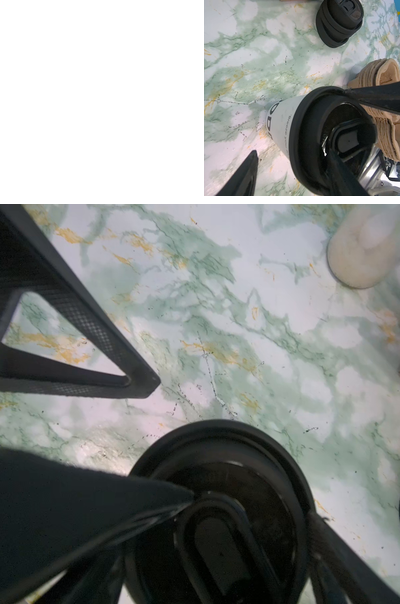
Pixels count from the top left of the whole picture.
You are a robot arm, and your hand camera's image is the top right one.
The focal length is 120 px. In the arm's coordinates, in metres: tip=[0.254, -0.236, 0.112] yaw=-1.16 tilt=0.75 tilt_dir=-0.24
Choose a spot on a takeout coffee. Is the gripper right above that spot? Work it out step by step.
Takeout coffee: pixel (284, 128)
Going straight down, the gripper lands at: (290, 157)
Error right in the image: about 0.004 m
Error up in the image: about 0.017 m
Image right, in the arm's axes = (cos(yaw), sin(yaw)) = (cos(-1.16), sin(-1.16)) = (0.399, -0.917)
Image up, in the arm's axes = (-sin(yaw), cos(yaw)) = (0.917, 0.399)
Move = error right * image right + error up * image up = 0.004 * (0.399, -0.917) + 0.017 * (0.917, 0.399) = (0.017, 0.003) m
Goal = tip + move = (0.254, -0.236) + (0.017, 0.003) = (0.271, -0.233) m
Length of the move = sqrt(0.017^2 + 0.003^2) = 0.017 m
Lined up (within 0.02 m)? 0.017 < 0.02, so yes
